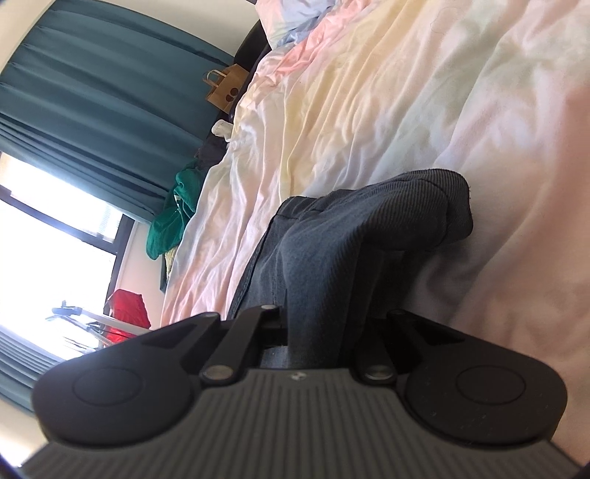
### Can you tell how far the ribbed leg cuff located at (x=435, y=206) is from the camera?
0.08 meters.

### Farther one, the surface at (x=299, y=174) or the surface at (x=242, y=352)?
The surface at (x=299, y=174).

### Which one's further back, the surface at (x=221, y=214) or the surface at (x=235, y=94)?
The surface at (x=235, y=94).

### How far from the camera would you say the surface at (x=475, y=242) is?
0.12 meters.

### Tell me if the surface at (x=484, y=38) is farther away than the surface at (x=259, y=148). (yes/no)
No.

